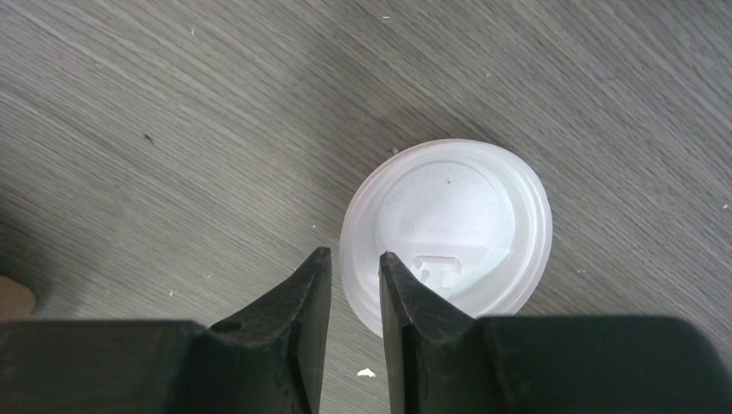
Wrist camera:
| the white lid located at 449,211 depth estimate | 16.9 centimeters |
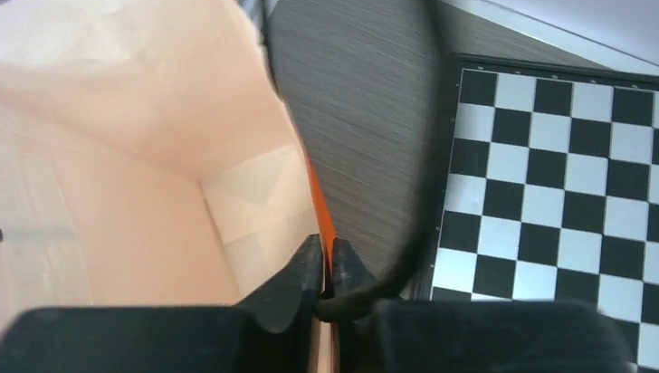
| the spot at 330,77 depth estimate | 42.3 centimeters |
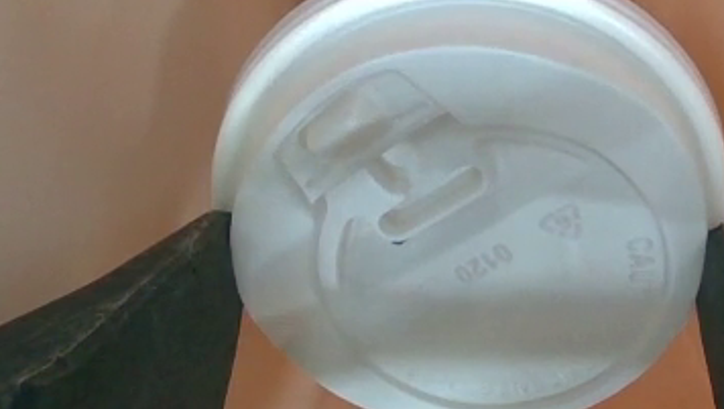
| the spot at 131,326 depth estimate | 10.6 centimeters |
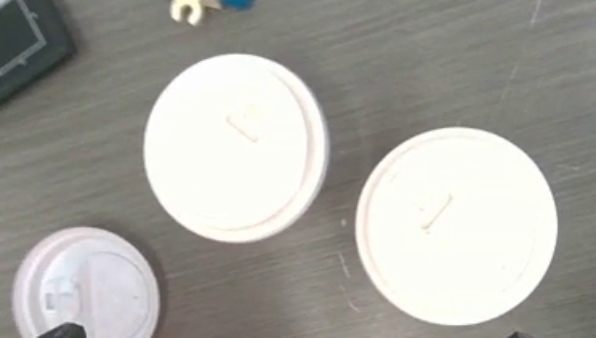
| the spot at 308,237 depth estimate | 41.7 centimeters |
